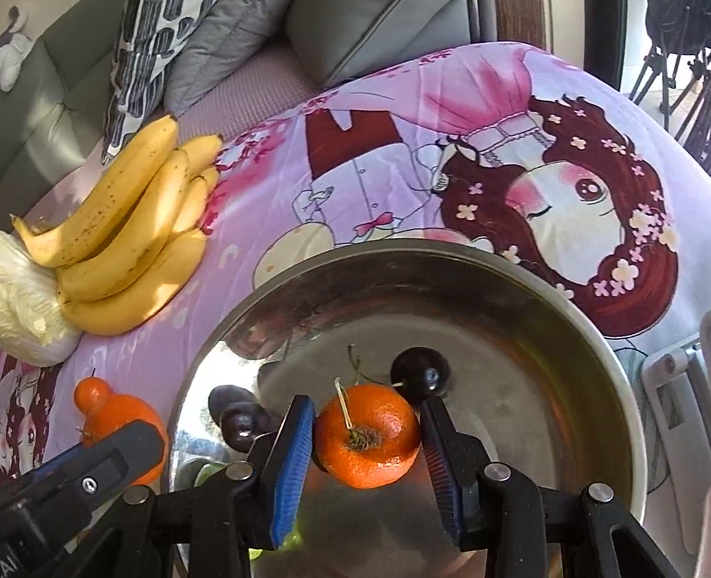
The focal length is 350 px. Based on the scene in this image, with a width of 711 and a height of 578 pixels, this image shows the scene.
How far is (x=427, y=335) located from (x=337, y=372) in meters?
0.053

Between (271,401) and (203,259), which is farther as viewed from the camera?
(203,259)

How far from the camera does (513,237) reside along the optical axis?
187mm

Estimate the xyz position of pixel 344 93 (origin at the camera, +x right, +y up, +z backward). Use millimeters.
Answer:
(-13, 212, -341)

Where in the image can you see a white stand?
(684, 448)

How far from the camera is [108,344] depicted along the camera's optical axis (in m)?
0.271

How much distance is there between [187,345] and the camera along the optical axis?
0.229 meters

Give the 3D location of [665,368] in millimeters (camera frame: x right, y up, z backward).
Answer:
(153, -36, -121)

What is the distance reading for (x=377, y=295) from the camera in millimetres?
192

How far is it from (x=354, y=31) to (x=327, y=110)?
113 mm

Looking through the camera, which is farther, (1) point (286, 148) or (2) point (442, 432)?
(1) point (286, 148)

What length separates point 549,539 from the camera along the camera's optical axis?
6.0cm

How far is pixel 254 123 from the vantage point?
1.298 ft

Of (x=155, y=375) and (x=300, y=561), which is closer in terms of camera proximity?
(x=300, y=561)

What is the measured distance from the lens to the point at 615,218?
170 millimetres

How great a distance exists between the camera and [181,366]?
0.223 meters

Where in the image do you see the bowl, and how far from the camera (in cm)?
[558,297], 13.6 cm

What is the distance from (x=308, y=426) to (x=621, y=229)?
0.658 feet

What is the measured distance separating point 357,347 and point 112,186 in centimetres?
22.5
